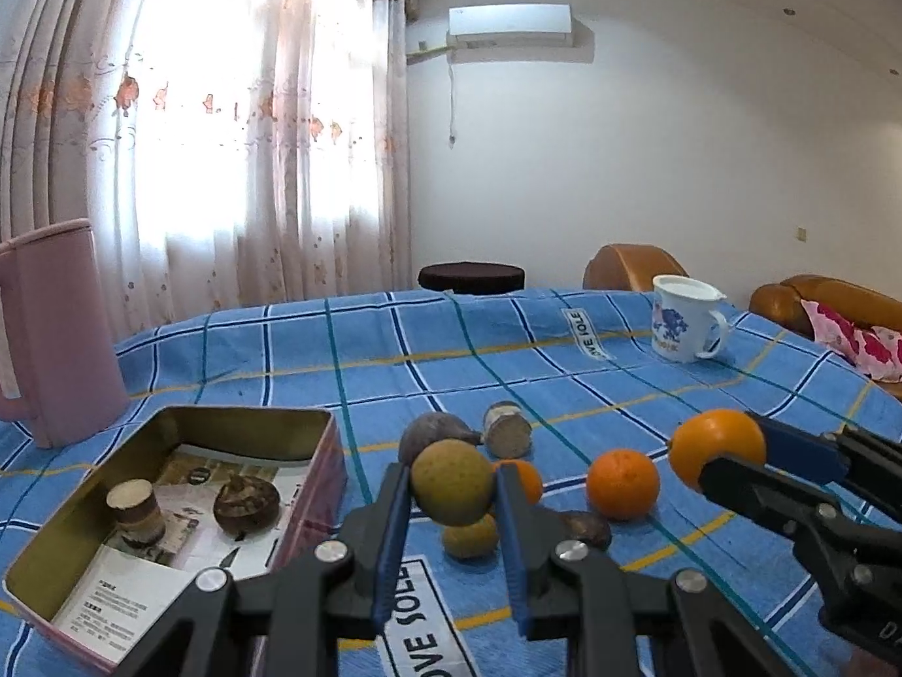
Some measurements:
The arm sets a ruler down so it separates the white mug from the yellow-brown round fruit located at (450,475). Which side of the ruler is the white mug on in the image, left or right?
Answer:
right
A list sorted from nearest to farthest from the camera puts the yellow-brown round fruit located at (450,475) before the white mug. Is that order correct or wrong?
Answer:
correct
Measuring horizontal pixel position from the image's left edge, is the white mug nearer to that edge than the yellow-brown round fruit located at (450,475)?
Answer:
no
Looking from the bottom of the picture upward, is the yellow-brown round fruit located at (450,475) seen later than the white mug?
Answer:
no
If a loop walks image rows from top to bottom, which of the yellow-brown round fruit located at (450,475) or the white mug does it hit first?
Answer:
the white mug
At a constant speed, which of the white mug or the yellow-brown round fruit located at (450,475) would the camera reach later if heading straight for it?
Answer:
the white mug
